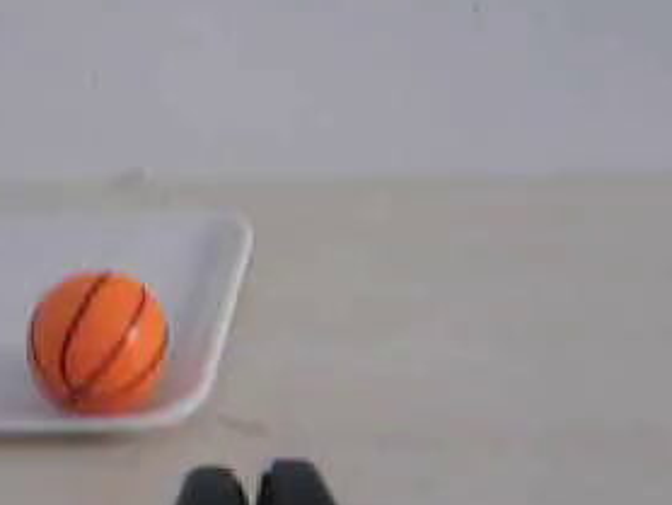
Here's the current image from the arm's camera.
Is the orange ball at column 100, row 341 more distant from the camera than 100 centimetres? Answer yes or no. No.
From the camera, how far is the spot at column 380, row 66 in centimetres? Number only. 67.8
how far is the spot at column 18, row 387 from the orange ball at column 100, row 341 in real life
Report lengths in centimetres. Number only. 7.4
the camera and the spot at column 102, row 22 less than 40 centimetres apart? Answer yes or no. No.
